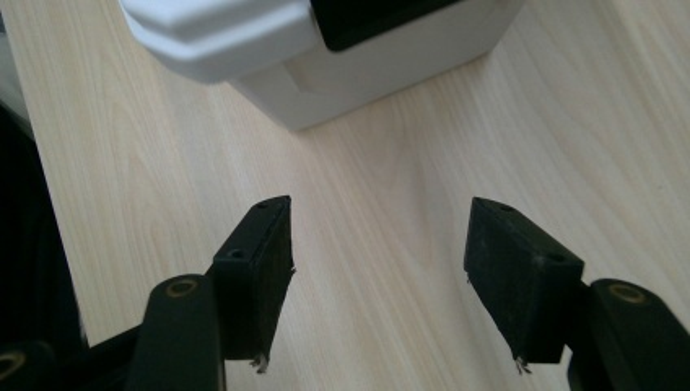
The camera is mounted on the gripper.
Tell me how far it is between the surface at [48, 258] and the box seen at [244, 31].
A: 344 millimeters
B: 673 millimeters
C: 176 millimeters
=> A
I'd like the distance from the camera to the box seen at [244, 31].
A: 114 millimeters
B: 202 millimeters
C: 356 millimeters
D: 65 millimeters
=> A
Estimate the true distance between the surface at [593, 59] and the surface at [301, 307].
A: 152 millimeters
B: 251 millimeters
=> B
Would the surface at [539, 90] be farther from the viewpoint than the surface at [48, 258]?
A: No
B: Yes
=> A
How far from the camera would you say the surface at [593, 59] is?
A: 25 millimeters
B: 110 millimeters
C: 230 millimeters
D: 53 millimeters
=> C
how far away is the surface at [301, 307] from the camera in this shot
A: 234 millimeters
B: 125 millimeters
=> A
